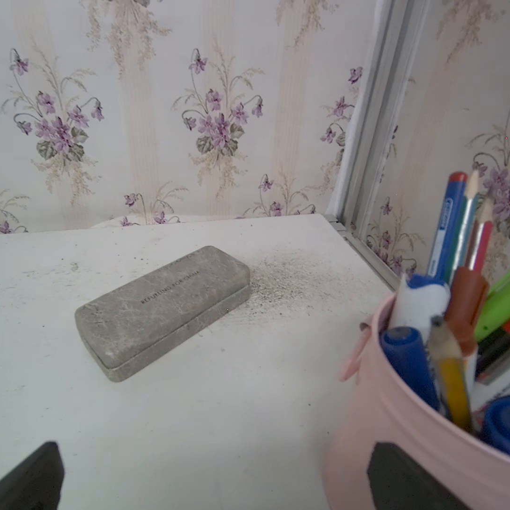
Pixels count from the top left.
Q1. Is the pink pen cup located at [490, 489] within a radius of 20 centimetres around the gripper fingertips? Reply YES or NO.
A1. YES

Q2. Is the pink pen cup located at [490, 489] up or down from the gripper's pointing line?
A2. down

